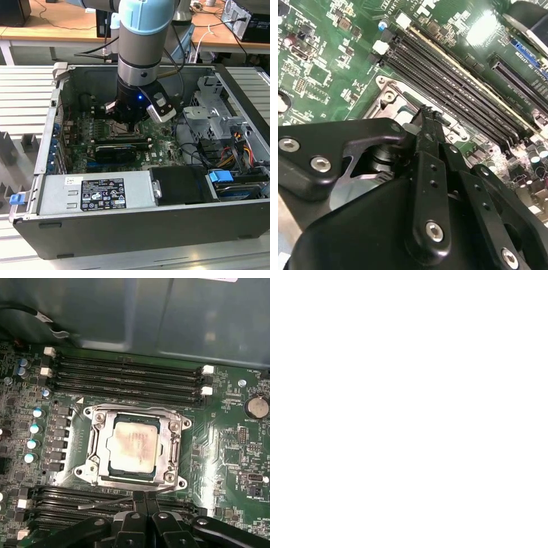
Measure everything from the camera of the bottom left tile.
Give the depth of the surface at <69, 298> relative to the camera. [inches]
about 6.2 inches
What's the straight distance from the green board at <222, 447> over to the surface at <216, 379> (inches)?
about 2.6 inches
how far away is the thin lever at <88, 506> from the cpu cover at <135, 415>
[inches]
about 3.6 inches
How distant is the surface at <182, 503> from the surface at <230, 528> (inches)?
about 4.0 inches
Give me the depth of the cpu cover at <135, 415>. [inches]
about 8.1 inches
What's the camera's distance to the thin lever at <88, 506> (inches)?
about 7.6 inches
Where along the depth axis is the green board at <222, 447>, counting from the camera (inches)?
about 8.3 inches
